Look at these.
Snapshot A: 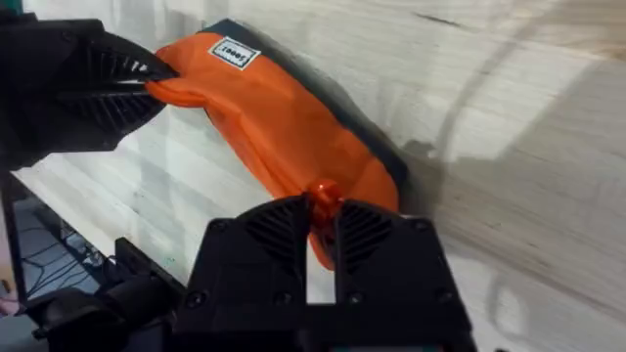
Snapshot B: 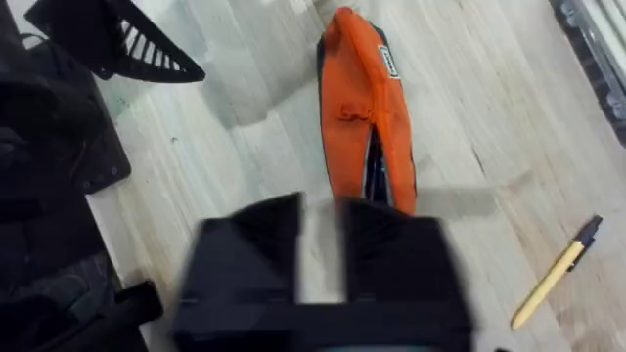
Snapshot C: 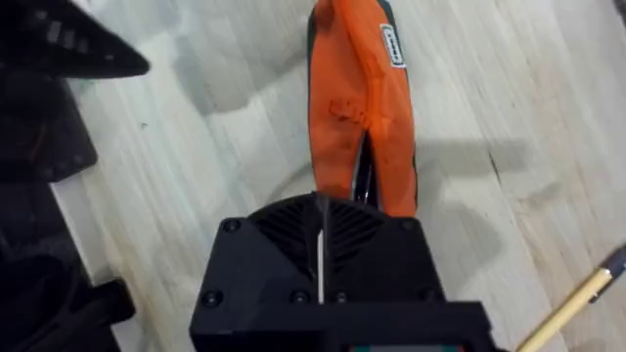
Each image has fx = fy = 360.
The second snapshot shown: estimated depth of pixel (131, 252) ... 45cm.
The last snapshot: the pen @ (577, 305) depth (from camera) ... 32cm.
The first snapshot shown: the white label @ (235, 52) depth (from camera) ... 27cm.
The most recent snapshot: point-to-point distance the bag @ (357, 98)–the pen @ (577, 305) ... 27cm.
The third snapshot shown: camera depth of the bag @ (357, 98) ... 27cm.
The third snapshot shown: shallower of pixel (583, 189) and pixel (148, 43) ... Pixel (583, 189).
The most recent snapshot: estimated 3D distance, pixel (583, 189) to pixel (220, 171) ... 35cm.
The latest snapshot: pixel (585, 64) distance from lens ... 31cm.
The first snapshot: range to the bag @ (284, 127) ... 22cm.
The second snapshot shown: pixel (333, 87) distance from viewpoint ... 37cm.
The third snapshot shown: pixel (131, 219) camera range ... 40cm.
